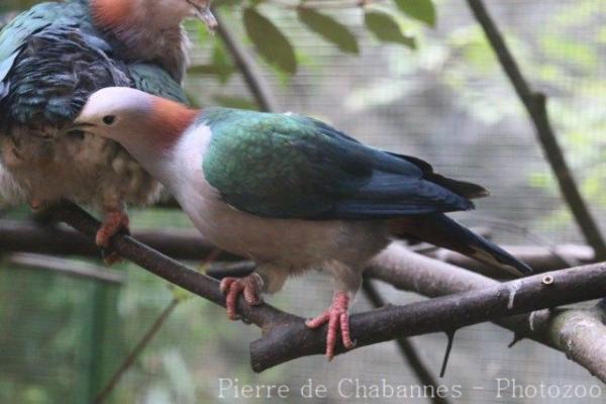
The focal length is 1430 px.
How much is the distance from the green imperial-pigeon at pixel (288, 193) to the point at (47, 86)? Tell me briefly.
About 0.23 m.
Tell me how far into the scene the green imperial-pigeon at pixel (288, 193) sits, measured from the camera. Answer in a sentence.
It's about 1.19 m away.
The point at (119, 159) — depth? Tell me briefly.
Estimated at 1.29 m.
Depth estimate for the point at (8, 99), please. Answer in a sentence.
It's roughly 1.24 m from the lens.
